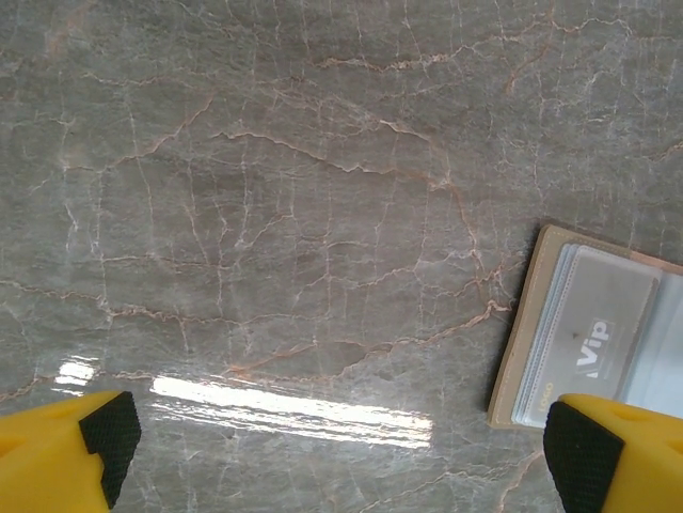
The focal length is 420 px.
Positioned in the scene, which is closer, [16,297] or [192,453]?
[16,297]

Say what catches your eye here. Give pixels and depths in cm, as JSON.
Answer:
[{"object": "card holder", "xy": [592, 331], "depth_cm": 21.3}]

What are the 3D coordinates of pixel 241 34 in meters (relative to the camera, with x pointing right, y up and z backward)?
(-0.037, 0.086, -0.161)

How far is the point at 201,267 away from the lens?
0.171 m

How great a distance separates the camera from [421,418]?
0.680 ft

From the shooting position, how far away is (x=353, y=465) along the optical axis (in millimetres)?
202

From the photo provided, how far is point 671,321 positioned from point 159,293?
25.8cm

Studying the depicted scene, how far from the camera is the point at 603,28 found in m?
0.198

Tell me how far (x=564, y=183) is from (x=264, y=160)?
14.7 cm

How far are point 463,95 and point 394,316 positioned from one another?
0.343ft

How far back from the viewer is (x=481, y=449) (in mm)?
220

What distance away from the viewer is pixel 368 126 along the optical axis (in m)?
0.179

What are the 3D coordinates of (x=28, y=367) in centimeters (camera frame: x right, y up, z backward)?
(-11.9, -4.2, -16.1)

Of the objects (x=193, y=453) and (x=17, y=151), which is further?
(x=193, y=453)

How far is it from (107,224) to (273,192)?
65 mm

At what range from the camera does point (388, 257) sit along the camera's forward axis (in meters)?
0.190

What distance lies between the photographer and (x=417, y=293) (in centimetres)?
19.6

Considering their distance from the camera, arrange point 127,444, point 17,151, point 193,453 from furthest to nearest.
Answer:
1. point 193,453
2. point 17,151
3. point 127,444
